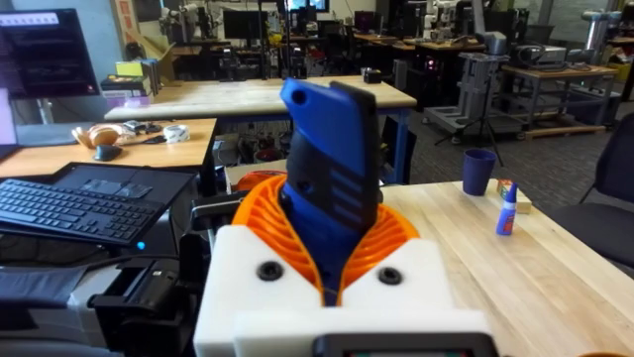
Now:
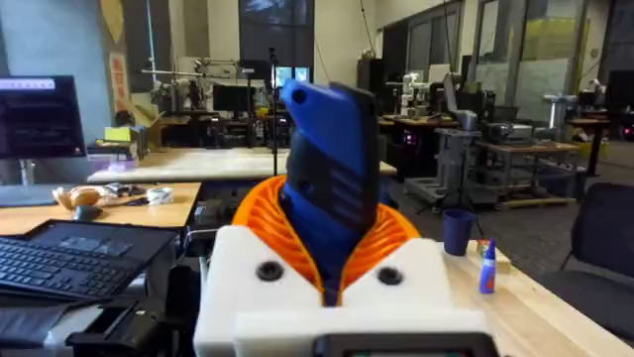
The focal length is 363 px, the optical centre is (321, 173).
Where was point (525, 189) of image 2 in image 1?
[551, 117]
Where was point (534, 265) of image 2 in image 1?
[553, 196]
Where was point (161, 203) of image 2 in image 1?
[179, 141]
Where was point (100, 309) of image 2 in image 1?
[119, 270]
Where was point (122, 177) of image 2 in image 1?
[138, 114]
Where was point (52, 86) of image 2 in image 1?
[55, 21]
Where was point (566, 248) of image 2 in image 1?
[589, 179]
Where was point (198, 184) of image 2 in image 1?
[214, 120]
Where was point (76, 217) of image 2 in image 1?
[97, 157]
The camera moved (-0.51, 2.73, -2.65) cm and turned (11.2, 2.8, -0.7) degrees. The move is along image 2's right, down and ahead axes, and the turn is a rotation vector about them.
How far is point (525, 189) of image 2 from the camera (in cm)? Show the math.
Same point in image 1: (551, 117)
Lens distortion: small
Corrected for the turn = (551, 117) rotated by (-11.2, -2.8, 0.7) degrees = (525, 192)
Shift in y = 192 − 189 = 3 px, too small to triangulate
Depth ≈ 424.5 cm
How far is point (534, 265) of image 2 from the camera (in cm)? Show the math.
Same point in image 1: (553, 196)
Lens distortion: small
Corrected for the turn = (553, 196) rotated by (-11.2, -2.8, 0.7) degrees = (535, 270)
Shift in y = 270 − 265 = 5 px, too small to triangulate
Depth ≈ 264.5 cm
